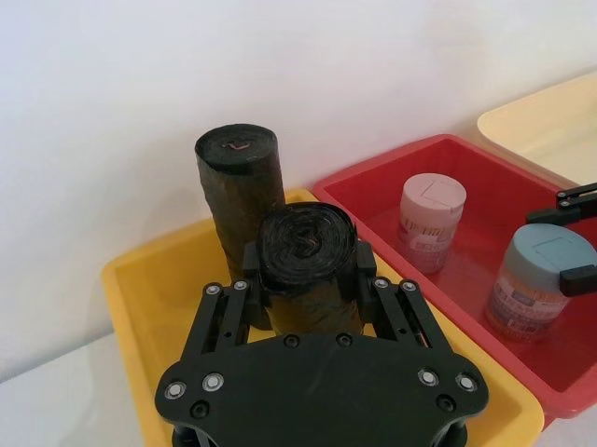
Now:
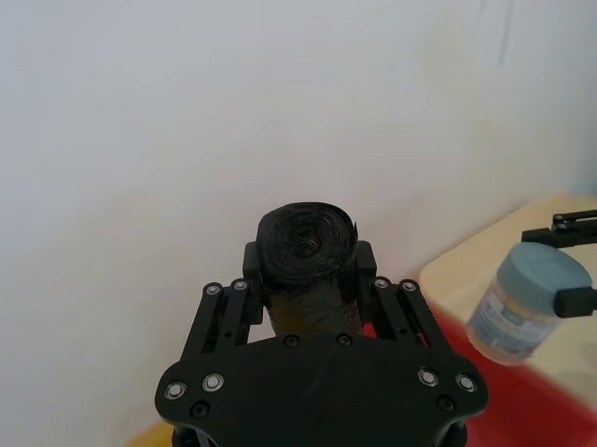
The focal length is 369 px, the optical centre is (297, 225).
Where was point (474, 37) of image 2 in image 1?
out of view
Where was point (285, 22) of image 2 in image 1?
out of view
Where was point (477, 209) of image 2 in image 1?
[550, 61]
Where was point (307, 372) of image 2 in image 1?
on the gripper
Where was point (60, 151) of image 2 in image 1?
out of view
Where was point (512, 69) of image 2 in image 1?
out of view
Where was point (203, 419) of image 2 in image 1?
on the gripper
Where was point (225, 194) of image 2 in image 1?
out of view
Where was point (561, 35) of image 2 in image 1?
out of view
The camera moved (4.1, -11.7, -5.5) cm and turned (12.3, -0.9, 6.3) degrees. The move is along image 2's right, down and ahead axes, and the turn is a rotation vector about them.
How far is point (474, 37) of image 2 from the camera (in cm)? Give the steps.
In image 1: out of view, so can't triangulate
Estimated depth ~ 41.8 cm
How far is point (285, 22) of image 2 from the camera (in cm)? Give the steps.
In image 1: out of view, so can't triangulate
Estimated depth ~ 29.3 cm
